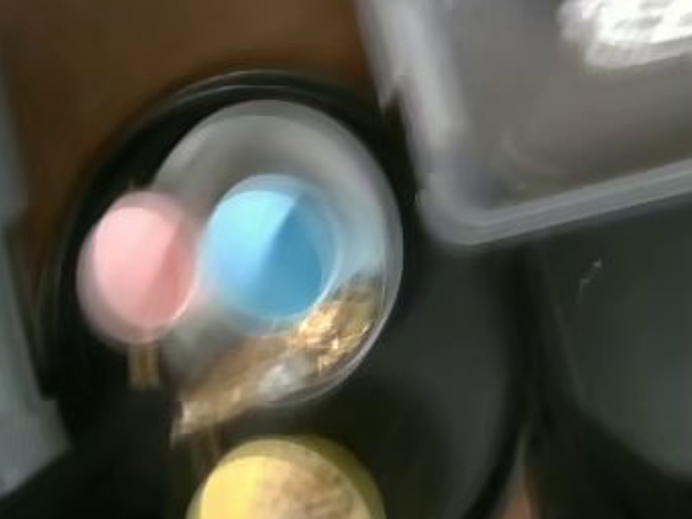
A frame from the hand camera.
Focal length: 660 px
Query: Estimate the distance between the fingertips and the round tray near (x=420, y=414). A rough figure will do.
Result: about 329 mm
